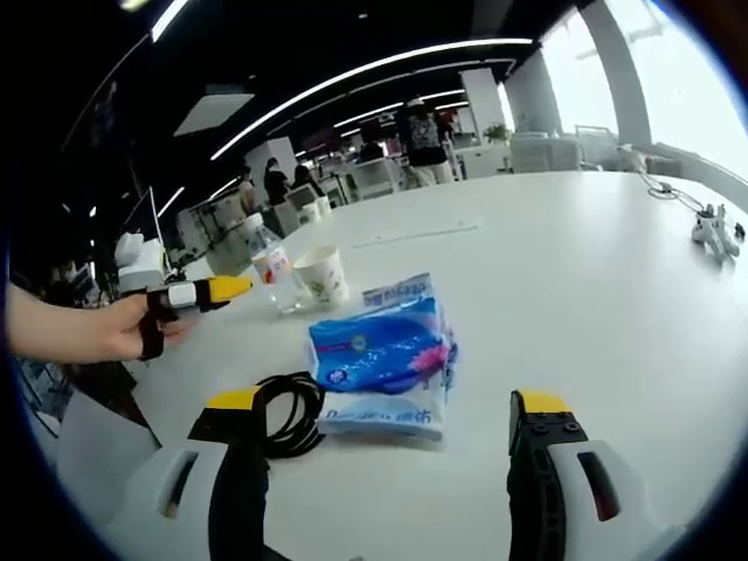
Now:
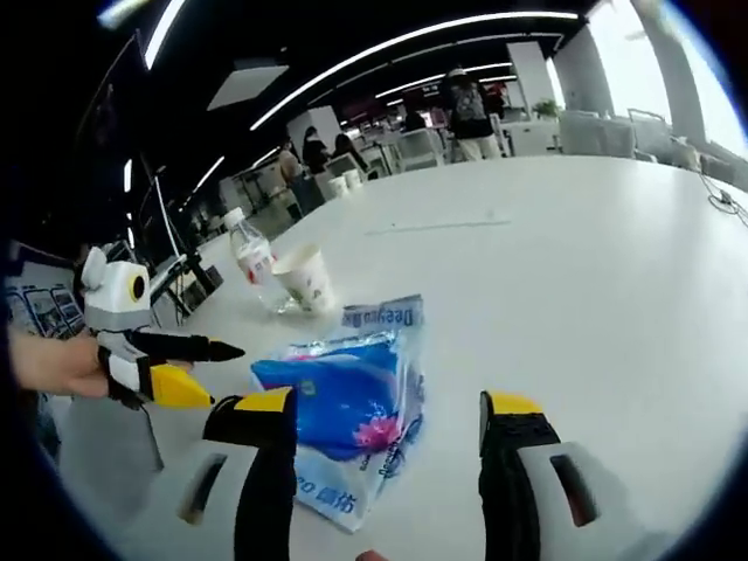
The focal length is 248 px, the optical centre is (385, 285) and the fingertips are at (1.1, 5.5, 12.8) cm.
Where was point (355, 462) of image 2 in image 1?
[415, 388]
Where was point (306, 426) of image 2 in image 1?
[365, 372]
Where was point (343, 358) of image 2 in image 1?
[389, 312]
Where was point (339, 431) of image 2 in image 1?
[396, 366]
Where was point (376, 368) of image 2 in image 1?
[418, 313]
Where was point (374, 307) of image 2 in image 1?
[391, 287]
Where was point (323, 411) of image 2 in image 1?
[378, 357]
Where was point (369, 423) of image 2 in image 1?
[421, 353]
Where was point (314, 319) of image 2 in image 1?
[331, 310]
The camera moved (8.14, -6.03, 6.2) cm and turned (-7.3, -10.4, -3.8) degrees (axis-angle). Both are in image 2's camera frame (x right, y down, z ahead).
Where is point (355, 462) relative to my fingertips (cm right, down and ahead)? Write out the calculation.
In image 1: (415, 388)
Lens distortion: too large to triangulate
Estimated depth ≈ 14.4 cm
Right of the camera ≈ -2.2 cm
Down from the camera ≈ 12.8 cm
Offset = (right, down, depth) − fingertips = (-2.2, 12.8, 14.4) − (1.1, 5.5, 12.8) = (-3.3, 7.3, 1.6) cm
Between the fingers? no
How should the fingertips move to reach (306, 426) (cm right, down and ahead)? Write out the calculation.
In image 1: (365, 372)
Lens distortion: too large to triangulate
Estimated depth ≈ 16.8 cm
Right of the camera ≈ -6.3 cm
Down from the camera ≈ 11.3 cm
Offset = (right, down, depth) − fingertips = (-6.3, 11.3, 16.8) − (1.1, 5.5, 12.8) = (-7.4, 5.8, 4.0) cm
Between the fingers? no
